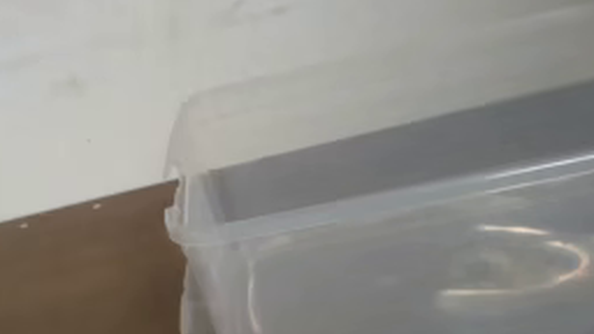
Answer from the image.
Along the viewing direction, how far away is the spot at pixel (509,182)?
29.9 cm
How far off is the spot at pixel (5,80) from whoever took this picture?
56.9 cm
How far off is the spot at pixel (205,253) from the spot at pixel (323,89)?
18.9 cm
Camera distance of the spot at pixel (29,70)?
57.0 cm
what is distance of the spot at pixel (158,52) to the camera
58.4 cm
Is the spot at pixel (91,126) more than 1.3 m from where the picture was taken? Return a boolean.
false
